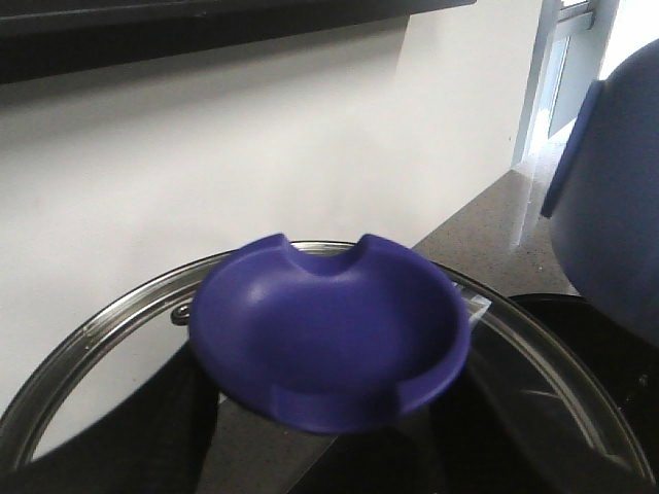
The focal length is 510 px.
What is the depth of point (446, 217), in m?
0.73
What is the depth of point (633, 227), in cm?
21.3
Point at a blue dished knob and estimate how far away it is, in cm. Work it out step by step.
Location: (330, 336)
Edge pixels: (189, 332), (469, 335)
Apparent span = √((469 − 189)² + (335 − 332)²) = 280 px
True span ≈ 5.2 cm
Distance = focal length × true span ÷ apparent span = 510 × 5.2 ÷ 280 = 9.5 cm
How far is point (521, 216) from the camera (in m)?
0.74
